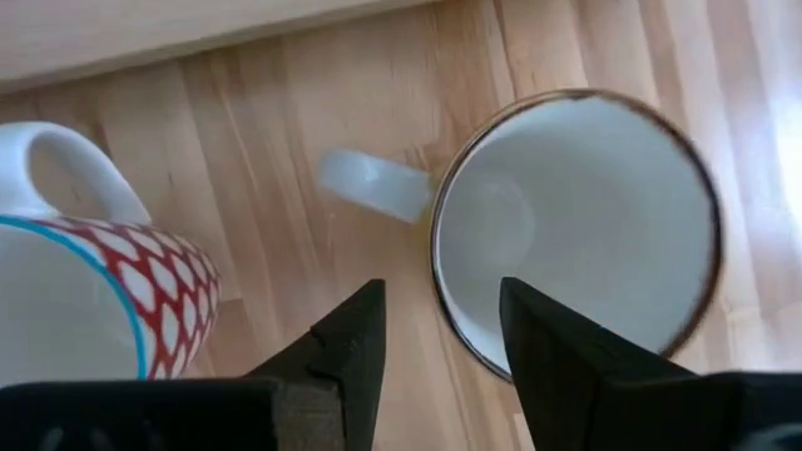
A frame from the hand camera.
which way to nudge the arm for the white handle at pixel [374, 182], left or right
left
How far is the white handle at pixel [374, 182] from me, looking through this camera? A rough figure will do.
~23 cm
